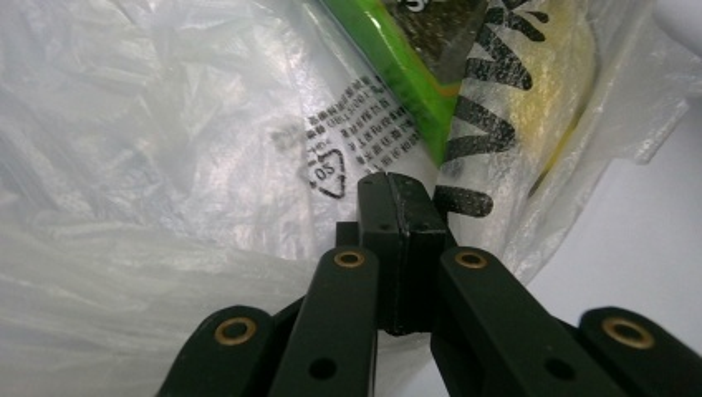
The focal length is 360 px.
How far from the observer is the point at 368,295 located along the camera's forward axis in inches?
2.46

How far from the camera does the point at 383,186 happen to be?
10.1 centimetres

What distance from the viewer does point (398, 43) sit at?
13.1 cm

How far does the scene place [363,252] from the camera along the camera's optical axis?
7.5 cm

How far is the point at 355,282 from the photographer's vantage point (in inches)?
2.60

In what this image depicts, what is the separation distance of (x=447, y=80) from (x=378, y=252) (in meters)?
0.068

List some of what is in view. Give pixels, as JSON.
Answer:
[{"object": "packet", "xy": [389, 57]}, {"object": "printed recycling triangle", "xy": [326, 169]}]

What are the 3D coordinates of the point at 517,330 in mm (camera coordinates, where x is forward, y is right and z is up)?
(53, 25, -20)

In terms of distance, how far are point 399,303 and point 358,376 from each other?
3.5 cm

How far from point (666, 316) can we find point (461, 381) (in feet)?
0.488

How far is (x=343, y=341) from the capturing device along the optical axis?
53 mm

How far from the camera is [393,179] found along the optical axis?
4.00 inches

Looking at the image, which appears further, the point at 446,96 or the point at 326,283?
the point at 446,96

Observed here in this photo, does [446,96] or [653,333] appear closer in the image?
[653,333]

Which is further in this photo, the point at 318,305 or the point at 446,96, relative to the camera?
the point at 446,96

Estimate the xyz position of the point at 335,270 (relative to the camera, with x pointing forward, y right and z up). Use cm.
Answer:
(7.0, -0.3, -1.4)

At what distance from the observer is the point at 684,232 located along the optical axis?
0.172 metres
